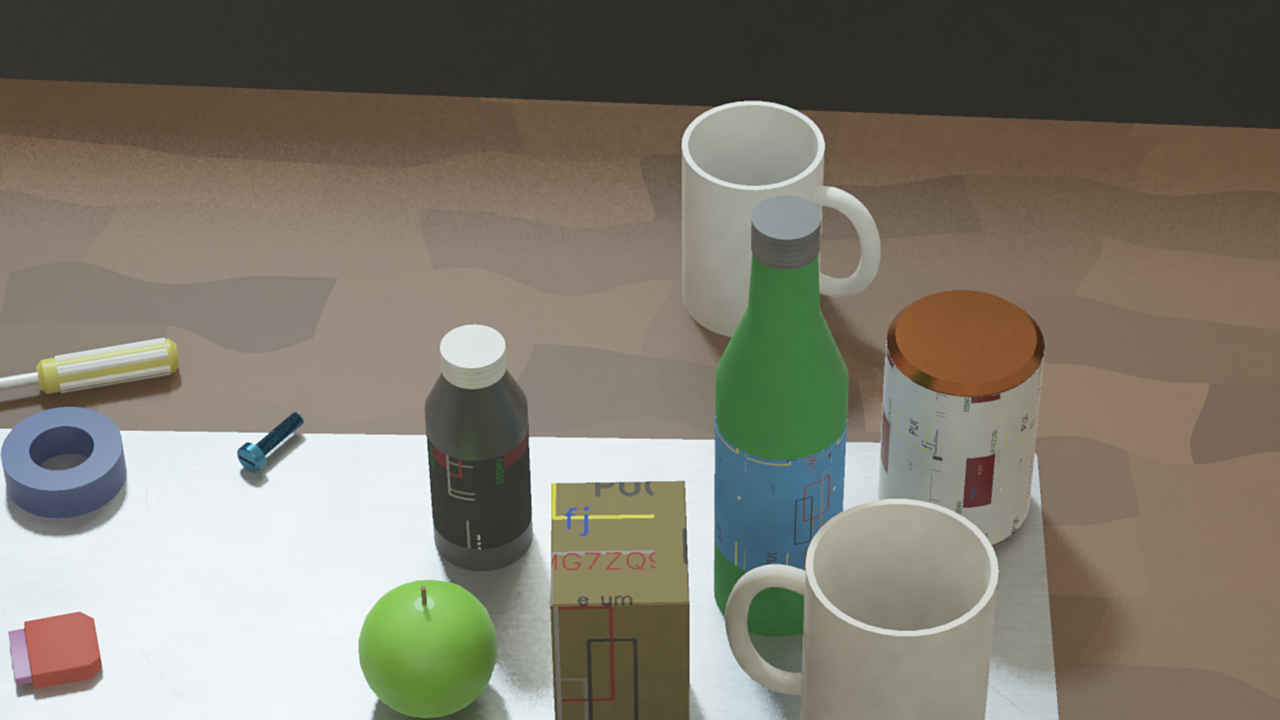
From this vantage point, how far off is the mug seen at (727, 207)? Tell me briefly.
1.67 meters.

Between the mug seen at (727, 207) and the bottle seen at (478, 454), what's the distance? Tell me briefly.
0.21 meters

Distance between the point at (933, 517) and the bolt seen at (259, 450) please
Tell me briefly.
approx 0.36 meters

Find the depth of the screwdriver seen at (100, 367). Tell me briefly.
1.69 meters, roughly.

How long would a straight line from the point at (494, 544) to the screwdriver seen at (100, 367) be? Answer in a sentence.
I get 0.24 meters.

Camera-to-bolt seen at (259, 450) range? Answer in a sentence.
The camera is 1.64 meters from the bolt seen at (259, 450).

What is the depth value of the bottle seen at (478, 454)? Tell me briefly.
Close to 1.55 meters.

